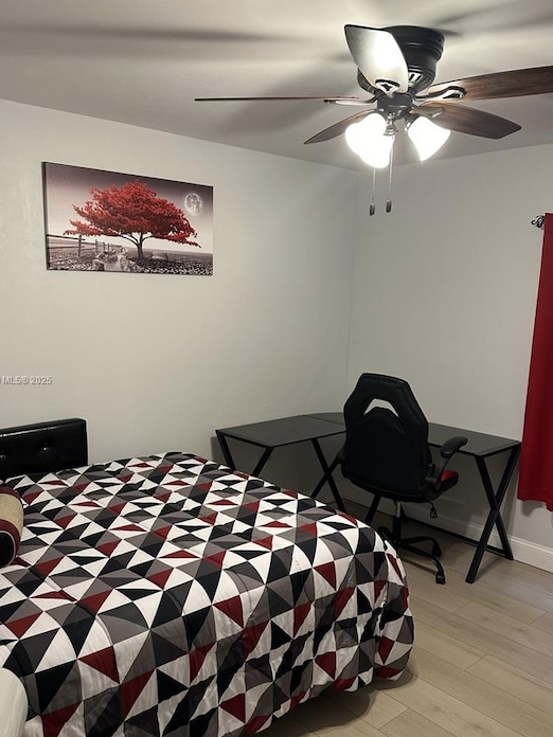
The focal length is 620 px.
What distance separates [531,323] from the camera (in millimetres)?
3562

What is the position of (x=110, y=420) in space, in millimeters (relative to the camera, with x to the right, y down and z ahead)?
(-868, 275, 3203)

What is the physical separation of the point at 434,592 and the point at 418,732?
3.49ft

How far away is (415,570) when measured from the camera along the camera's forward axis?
3.46 m

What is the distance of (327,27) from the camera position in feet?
6.10

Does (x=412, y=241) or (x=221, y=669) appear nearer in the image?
(x=221, y=669)

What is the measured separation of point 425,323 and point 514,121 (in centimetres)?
141

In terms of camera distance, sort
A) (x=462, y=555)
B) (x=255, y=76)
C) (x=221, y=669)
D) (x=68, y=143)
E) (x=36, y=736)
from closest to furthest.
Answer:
(x=36, y=736)
(x=221, y=669)
(x=255, y=76)
(x=68, y=143)
(x=462, y=555)

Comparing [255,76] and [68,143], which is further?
[68,143]

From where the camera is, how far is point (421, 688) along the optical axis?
8.04 feet

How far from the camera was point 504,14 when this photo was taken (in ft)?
5.87

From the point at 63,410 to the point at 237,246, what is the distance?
54.9 inches

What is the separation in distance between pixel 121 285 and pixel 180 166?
73cm

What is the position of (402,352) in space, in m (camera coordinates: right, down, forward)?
(0.84, -0.11, 4.19)

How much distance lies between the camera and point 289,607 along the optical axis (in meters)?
2.08

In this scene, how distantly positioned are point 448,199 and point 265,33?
2222mm

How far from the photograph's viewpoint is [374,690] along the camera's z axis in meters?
2.44

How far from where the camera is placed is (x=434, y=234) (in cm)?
394

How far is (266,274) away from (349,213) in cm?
89

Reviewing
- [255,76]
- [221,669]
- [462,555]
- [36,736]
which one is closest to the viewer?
[36,736]

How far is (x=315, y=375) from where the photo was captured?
14.1 feet

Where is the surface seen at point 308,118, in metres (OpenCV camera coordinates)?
(0.15, -1.15, 2.88)

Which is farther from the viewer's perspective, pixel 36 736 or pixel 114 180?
pixel 114 180
